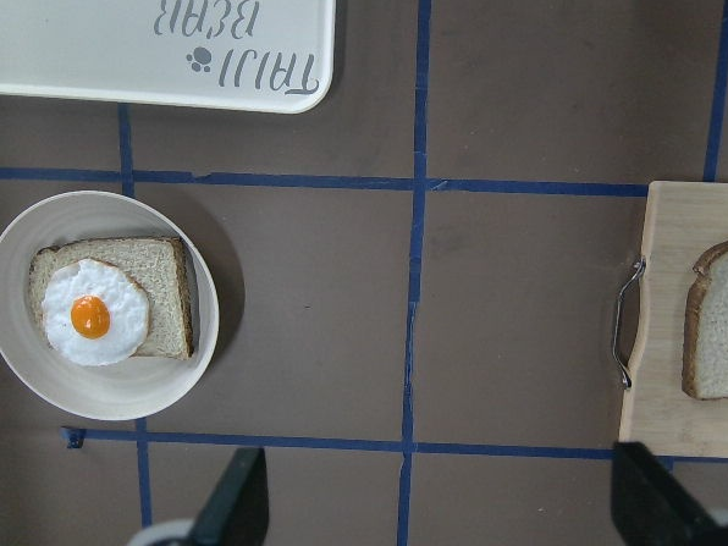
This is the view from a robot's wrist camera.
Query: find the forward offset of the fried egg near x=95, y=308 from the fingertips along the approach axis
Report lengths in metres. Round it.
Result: ~0.30 m.
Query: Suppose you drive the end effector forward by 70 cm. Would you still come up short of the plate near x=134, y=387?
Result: No.
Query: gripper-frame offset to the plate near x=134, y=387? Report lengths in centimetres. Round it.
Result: Left by 24 cm, down by 10 cm, forward by 33 cm.
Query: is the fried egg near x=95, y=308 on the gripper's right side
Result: No.
